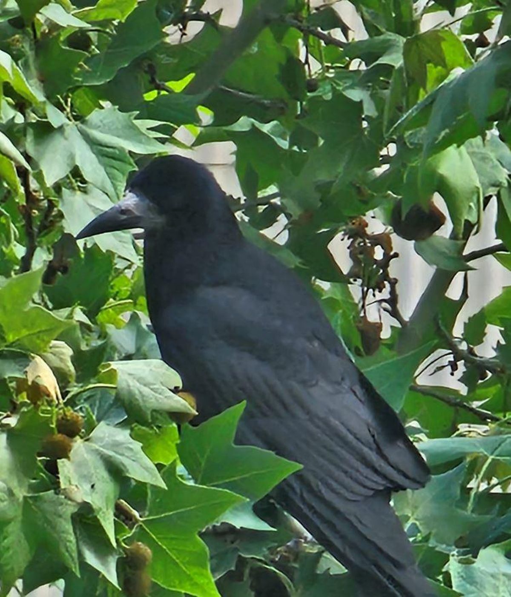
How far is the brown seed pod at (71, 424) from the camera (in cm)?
989.0
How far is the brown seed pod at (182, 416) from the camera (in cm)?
997.8
